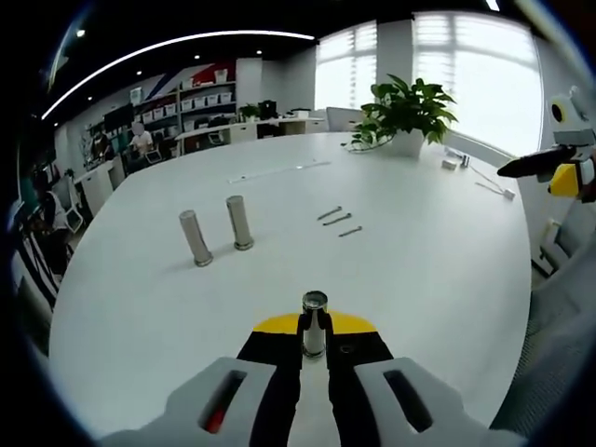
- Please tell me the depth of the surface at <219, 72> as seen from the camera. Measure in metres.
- roughly 3.48 m
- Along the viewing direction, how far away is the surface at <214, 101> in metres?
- roughly 3.87 m
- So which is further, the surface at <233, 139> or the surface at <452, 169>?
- the surface at <233, 139>
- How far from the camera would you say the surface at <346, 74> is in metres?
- roughly 2.76 m
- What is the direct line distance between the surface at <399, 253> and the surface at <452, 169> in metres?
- roughly 0.68 m
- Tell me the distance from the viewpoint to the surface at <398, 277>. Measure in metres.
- roughly 0.20 m
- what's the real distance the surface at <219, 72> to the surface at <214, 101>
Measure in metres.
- roughly 0.87 m
